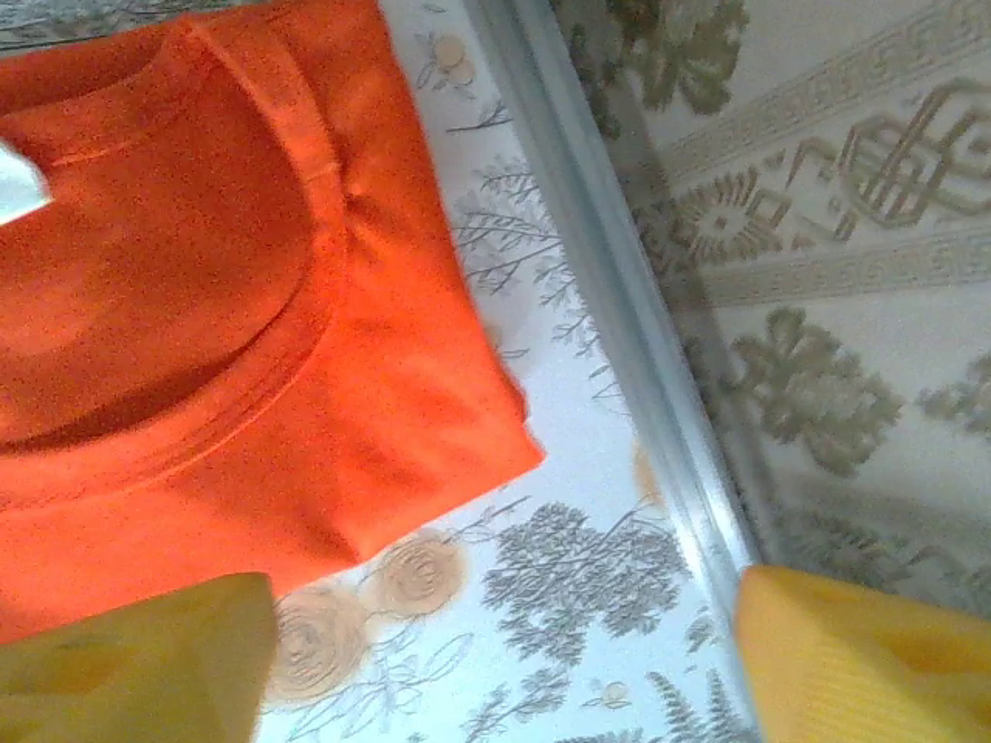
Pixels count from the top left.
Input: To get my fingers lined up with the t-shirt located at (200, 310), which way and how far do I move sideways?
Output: Left 2.9 inches.
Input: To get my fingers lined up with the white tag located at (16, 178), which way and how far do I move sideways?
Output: Left 4.0 inches.
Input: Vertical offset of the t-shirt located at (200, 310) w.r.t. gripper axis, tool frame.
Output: Up 0.9 inches.
